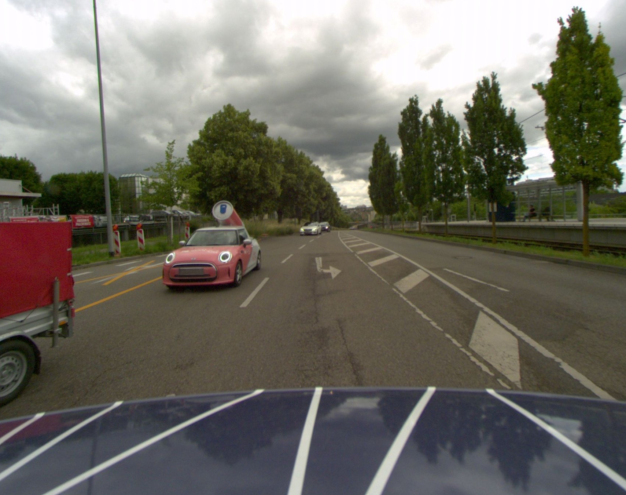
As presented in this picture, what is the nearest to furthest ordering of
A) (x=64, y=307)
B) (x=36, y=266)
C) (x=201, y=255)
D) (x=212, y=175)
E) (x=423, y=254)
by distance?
1. (x=36, y=266)
2. (x=64, y=307)
3. (x=201, y=255)
4. (x=423, y=254)
5. (x=212, y=175)

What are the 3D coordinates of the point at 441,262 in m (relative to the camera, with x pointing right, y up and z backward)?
(4.53, -0.49, -11.78)

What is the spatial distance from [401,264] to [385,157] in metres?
28.2

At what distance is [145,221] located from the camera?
32924 millimetres

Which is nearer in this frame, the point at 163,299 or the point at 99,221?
the point at 163,299

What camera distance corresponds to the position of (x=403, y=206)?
105 ft

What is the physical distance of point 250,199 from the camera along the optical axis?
27627mm

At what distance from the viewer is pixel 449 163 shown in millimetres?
20290

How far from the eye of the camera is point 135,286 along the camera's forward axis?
9.14m

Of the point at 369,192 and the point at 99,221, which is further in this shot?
the point at 369,192

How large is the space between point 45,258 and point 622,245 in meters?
21.2

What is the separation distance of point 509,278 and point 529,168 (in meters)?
9.15

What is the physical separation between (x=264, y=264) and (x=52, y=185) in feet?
251

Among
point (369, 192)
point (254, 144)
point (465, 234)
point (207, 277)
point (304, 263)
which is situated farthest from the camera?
point (369, 192)

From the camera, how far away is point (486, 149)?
49.2ft

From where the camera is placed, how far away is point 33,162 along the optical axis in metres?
62.8

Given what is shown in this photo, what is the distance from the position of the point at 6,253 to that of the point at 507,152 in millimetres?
17229

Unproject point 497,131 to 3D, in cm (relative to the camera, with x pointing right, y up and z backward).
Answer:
(859, 540, -1490)

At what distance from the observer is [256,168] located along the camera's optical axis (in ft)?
82.1

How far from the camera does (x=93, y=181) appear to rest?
217 ft

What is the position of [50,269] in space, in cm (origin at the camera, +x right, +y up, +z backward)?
(-283, -22, -370)

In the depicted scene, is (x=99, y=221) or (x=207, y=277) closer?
(x=207, y=277)

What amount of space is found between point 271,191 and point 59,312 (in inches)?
955
